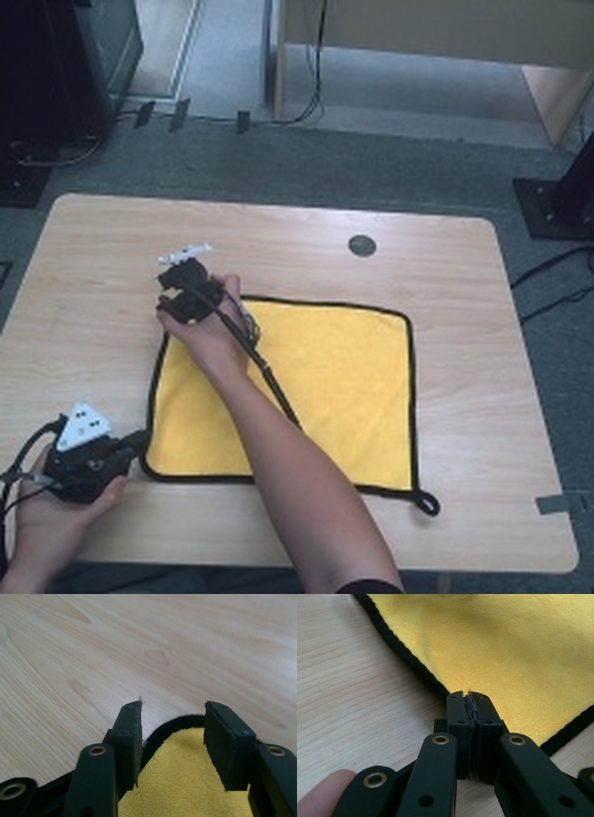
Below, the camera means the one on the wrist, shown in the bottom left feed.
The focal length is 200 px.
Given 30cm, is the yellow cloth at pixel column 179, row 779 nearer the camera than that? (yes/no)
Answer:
Yes
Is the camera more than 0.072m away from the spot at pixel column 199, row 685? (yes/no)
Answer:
Yes
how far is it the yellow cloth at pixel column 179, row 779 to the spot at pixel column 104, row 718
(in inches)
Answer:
They're about 2.6in apart.
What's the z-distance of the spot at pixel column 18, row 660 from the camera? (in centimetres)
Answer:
It's roughly 17.6cm from the lens.
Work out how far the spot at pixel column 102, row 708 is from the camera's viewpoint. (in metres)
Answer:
Roughly 0.147m from the viewpoint.
